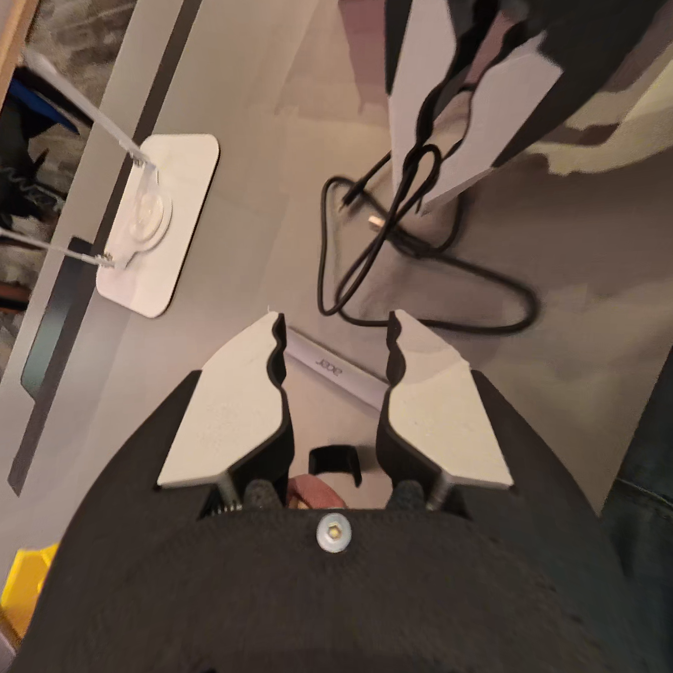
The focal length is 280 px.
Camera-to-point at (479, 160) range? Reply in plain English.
Maybe 140 millimetres.

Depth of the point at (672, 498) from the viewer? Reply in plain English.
It's about 171 millimetres away.

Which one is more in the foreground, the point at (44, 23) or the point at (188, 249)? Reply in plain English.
Should be the point at (188, 249).

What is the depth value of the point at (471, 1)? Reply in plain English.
It's about 110 millimetres away.

